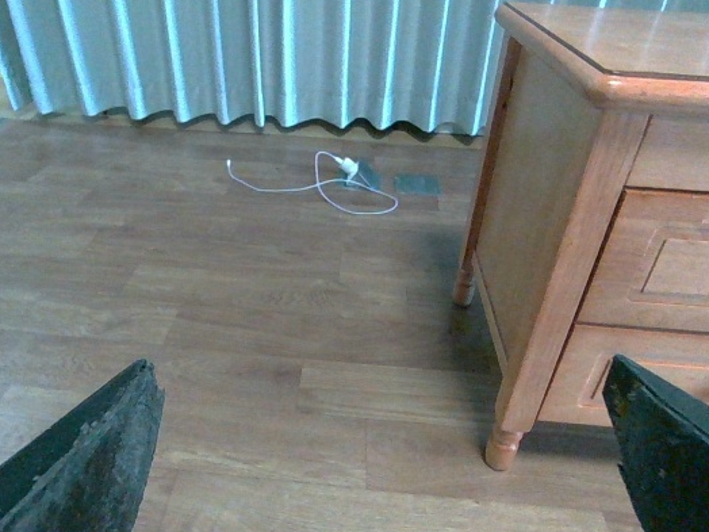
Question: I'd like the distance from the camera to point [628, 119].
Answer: 43.6 centimeters

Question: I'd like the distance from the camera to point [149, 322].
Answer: 91.3 centimeters

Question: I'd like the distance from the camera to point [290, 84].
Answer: 160.0 centimeters

